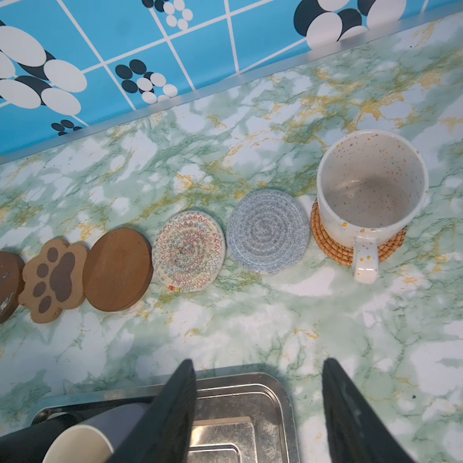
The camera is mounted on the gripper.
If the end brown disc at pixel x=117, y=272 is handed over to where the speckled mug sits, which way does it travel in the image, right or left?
right
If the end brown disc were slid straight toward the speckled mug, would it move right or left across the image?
right
